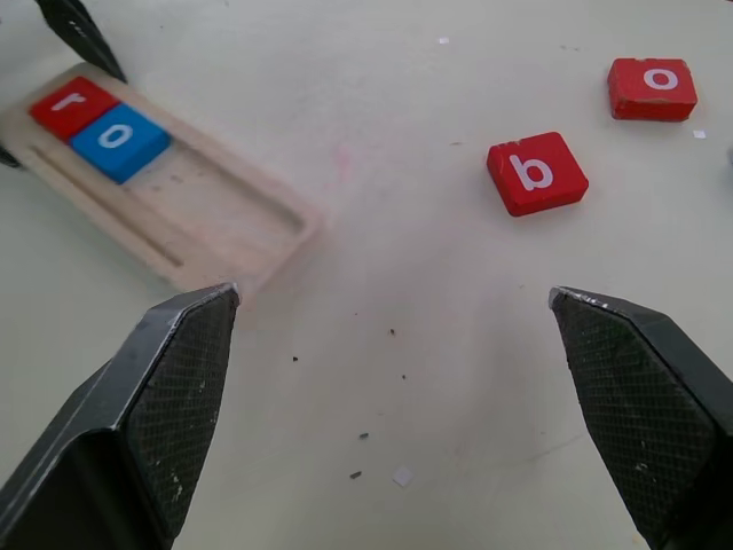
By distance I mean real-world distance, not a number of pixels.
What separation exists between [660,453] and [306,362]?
112 mm

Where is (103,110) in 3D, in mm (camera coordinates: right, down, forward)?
(-124, -79, 215)

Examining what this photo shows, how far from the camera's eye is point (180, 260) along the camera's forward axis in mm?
185

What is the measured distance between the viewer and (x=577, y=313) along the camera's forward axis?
9.1cm

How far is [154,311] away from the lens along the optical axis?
0.075m

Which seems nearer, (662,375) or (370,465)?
(662,375)

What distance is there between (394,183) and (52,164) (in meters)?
0.162

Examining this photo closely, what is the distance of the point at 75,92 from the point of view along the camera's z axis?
0.734 feet

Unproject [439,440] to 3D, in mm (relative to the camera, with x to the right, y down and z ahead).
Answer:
(24, 52, 140)

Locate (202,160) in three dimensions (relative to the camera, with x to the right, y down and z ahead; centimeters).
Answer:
(-7.5, -5.3, 21.1)

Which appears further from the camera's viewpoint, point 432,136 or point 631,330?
point 432,136

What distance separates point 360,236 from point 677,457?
5.32 inches

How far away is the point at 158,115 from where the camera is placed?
22.0 cm

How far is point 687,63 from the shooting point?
0.199 m

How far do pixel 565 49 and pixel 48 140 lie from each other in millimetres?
254

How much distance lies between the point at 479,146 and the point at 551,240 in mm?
54

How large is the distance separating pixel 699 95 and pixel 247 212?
19.9cm

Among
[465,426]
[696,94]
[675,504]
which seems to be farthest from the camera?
[696,94]

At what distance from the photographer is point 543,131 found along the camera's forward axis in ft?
0.638

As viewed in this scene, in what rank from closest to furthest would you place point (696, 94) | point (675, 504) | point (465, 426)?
point (675, 504), point (465, 426), point (696, 94)

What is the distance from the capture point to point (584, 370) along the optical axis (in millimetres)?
89

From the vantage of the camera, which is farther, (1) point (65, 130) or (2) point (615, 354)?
(1) point (65, 130)

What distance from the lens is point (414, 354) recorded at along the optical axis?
154 millimetres
